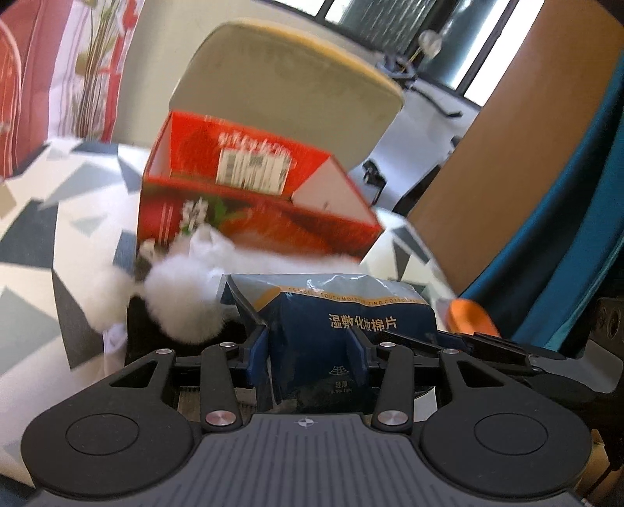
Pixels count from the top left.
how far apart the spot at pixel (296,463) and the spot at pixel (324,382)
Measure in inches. 3.4 inches or so.
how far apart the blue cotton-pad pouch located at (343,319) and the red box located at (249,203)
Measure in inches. 6.4 inches or so.
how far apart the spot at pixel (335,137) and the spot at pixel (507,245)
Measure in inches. 17.2 inches or so.
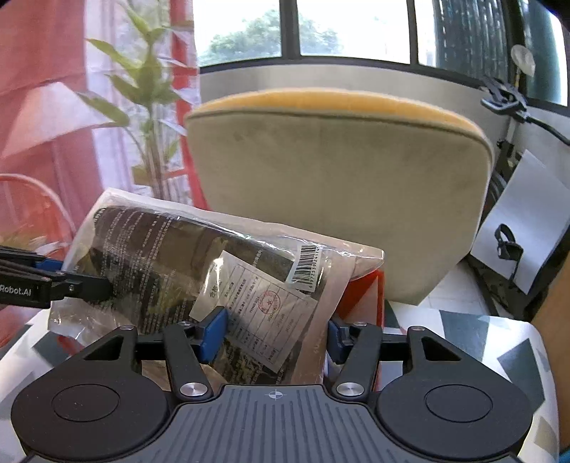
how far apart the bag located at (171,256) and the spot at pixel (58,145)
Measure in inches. 19.4 inches or so.
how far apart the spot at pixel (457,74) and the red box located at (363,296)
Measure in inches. 63.1 inches or so.
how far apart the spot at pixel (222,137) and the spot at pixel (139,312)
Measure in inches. 9.0 inches or so.
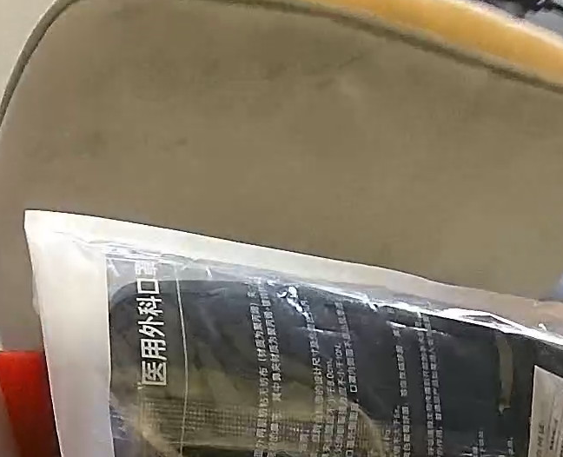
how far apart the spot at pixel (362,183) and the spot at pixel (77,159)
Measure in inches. 5.8 inches or so.
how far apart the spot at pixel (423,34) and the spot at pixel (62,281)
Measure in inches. 8.4 inches or so.
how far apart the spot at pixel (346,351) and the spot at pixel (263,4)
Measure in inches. 6.5 inches or so.
